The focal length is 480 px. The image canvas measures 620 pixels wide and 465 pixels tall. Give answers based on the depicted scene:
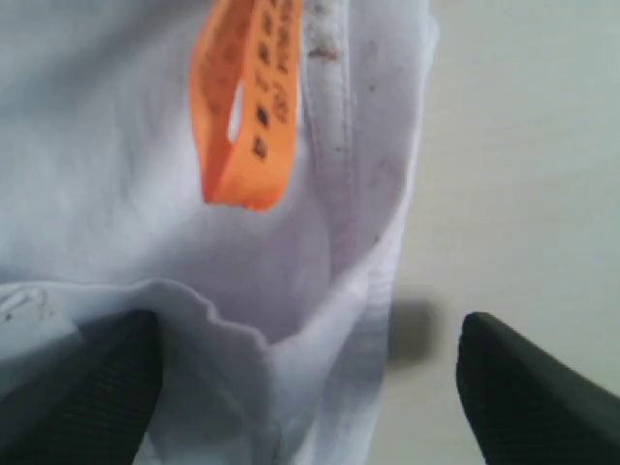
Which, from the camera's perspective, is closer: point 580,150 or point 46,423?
point 46,423

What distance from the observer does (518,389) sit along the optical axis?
91 mm

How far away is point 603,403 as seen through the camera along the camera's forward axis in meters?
0.078

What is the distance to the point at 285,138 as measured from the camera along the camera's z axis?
75 millimetres

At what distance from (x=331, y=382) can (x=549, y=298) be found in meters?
0.061

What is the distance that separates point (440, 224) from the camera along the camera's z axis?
0.389 feet

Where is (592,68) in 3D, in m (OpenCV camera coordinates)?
(0.063, -0.033, 0.108)

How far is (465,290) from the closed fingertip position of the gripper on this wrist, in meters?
0.043

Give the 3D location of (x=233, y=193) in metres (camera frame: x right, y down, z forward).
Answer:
(-0.011, -0.003, 0.068)

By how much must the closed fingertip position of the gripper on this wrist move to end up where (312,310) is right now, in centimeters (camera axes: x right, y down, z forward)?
(0.2, -0.8, -0.2)

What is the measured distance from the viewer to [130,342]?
10.0cm

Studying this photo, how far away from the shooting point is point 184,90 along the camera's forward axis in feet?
0.334

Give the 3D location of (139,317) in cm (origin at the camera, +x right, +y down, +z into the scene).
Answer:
(-3.8, 2.3, 10.9)

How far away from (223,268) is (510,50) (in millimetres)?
82

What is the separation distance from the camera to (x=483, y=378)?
0.105 meters

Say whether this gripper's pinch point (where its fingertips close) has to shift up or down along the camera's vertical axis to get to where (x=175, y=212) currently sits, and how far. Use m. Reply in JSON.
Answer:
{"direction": "up", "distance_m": 0.032}

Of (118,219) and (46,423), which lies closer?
(46,423)

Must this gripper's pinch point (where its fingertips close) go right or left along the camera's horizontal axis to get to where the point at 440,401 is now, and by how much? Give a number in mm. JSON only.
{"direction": "right", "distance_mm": 38}

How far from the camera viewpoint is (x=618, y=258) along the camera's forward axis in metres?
0.123

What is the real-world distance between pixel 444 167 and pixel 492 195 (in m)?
0.014

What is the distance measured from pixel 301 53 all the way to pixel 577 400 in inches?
3.19

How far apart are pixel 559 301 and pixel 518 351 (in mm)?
40

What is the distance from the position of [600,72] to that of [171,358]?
4.73 inches

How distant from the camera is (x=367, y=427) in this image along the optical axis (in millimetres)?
135
